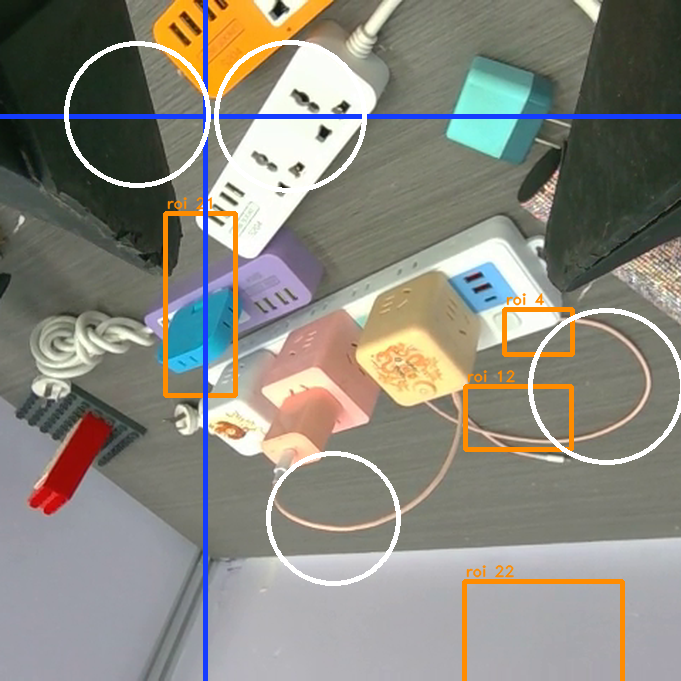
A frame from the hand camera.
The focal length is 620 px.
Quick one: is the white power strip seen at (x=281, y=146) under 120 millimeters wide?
yes
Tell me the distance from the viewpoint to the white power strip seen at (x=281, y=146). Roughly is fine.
353 millimeters
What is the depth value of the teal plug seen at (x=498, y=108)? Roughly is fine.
308 millimeters
